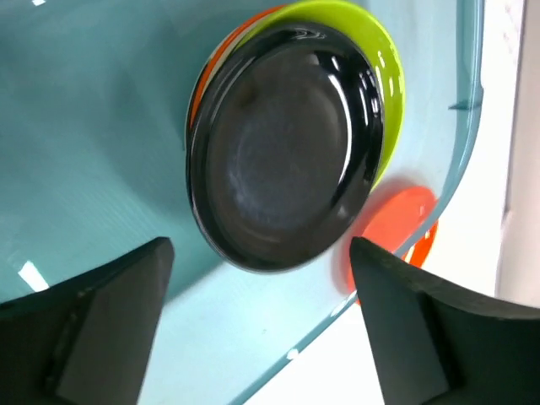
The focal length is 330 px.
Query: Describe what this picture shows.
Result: A wrist camera looks down past two dark gripper fingers at a black plate stacked with lime green and orange ones in a blue-green translucent container, with a red-orange object near the container's edge.
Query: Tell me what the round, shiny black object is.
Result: It is a glossy black plate.
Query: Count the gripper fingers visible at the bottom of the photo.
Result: Two gripper fingers.
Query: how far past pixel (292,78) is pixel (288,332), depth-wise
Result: approximately 163mm
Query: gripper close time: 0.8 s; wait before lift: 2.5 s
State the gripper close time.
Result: The gripper close time is 0.8 s.
